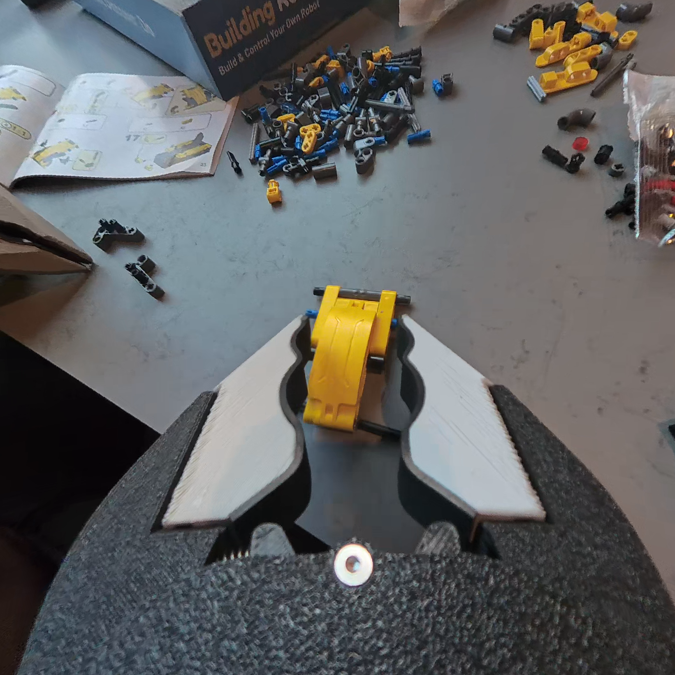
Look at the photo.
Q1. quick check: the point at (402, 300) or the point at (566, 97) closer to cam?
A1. That would be the point at (402, 300).

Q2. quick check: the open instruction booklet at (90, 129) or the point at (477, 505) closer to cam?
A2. That would be the point at (477, 505).

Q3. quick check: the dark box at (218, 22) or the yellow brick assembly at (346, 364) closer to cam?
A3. That would be the yellow brick assembly.

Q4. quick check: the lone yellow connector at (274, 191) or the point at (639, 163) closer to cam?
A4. That would be the point at (639, 163).

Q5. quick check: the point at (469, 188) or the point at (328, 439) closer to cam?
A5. That would be the point at (328, 439).

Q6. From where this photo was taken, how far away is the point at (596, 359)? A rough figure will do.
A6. I'd say 0.15 m.

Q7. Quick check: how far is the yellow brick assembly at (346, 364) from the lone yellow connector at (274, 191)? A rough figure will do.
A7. It comes to 0.14 m.

